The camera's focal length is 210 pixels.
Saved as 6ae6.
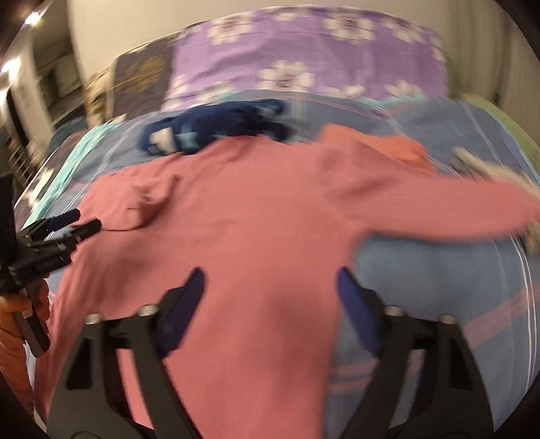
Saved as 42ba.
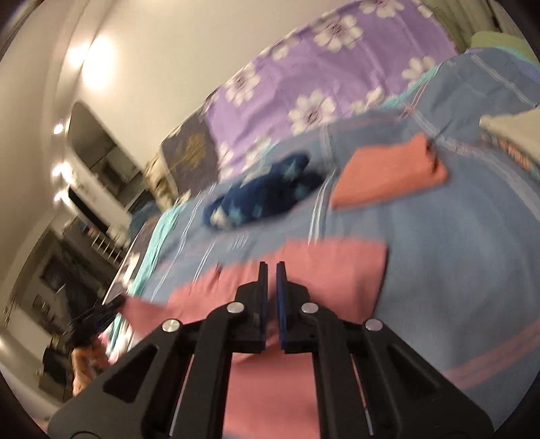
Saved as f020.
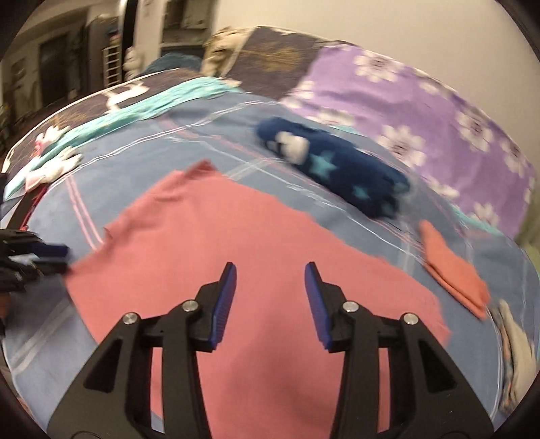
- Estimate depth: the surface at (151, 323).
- 2.5 in.
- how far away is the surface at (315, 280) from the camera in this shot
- 3.8 in.
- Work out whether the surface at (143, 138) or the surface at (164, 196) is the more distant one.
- The surface at (143, 138).
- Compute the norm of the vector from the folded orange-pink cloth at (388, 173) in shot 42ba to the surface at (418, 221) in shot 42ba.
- 4.2 in.
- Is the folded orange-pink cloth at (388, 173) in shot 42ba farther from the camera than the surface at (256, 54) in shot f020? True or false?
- False.
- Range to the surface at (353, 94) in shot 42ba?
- 28.8 in.
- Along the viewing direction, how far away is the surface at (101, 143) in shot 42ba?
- 106.4 in.
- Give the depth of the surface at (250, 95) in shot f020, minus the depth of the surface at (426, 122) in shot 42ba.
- 13.1 in.
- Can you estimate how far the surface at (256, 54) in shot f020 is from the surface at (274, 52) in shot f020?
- 4.2 in.
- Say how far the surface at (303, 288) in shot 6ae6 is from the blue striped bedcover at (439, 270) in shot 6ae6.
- 5.5 in.
